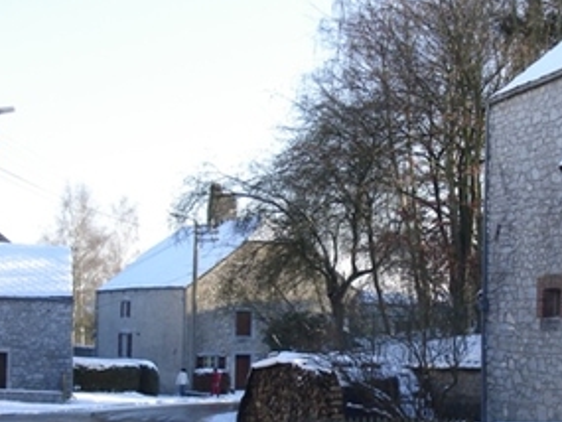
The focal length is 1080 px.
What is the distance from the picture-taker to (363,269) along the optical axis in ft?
113

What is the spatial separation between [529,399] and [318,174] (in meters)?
14.4

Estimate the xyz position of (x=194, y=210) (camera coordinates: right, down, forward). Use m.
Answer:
(-2.94, -0.02, 37.38)

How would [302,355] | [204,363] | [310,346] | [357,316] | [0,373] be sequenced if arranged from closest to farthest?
[302,355] < [357,316] < [310,346] < [0,373] < [204,363]

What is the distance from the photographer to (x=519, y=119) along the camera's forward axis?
64.8 ft

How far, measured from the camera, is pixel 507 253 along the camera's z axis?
65.1ft

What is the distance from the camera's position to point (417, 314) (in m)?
23.7

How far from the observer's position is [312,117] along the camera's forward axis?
32.2 m

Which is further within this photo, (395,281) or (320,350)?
(395,281)

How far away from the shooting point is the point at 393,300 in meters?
29.6

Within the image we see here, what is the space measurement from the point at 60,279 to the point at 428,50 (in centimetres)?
2344

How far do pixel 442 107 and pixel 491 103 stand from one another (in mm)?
9162

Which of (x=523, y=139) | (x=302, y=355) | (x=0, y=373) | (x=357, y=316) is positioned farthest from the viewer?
(x=0, y=373)

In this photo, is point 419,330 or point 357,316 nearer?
point 419,330

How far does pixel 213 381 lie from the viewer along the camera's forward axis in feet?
173

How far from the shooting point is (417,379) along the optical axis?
21.6 metres

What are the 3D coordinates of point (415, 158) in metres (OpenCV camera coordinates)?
(3.87, -1.51, 31.25)

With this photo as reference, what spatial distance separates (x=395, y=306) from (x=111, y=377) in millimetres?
27385

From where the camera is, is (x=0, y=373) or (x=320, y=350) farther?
(x=0, y=373)

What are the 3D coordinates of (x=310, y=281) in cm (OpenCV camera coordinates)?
(97, 229, 3546)

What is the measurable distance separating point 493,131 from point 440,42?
9.44 meters

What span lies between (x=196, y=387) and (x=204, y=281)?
5.52 m

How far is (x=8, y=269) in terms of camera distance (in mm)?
48475
